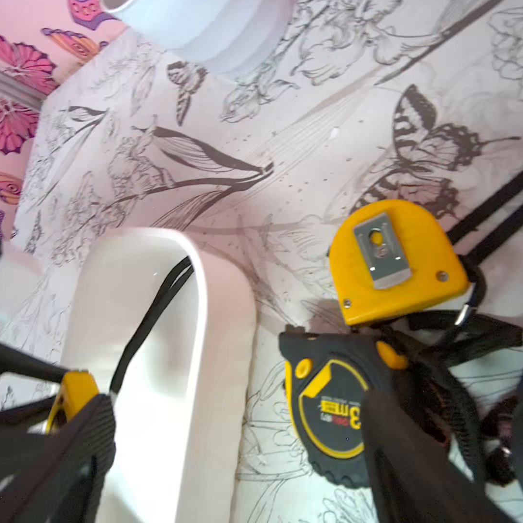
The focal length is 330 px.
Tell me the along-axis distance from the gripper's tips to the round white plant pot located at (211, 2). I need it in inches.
approximately 7.8in
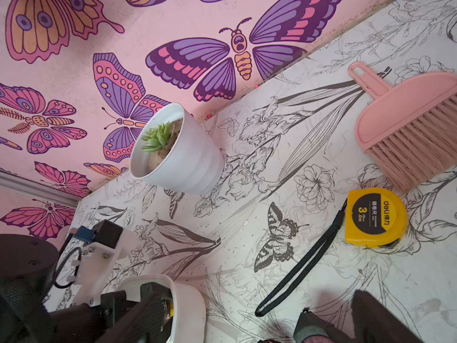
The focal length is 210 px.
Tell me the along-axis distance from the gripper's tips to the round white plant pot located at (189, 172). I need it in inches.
approximately 9.4in
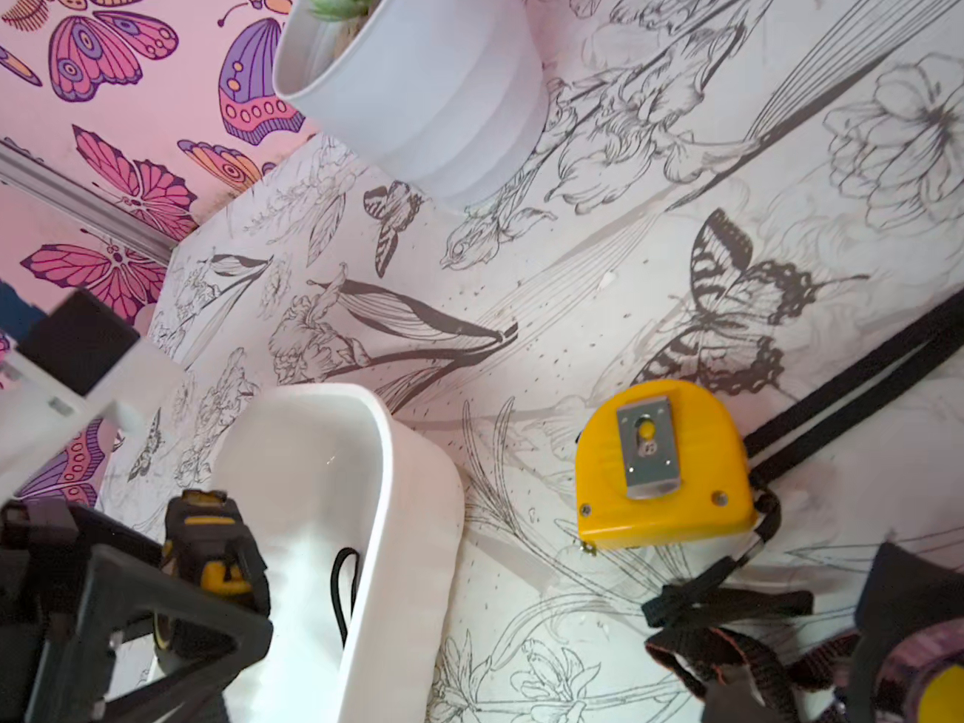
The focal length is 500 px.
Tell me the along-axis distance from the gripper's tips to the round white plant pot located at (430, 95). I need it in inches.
approximately 8.6in
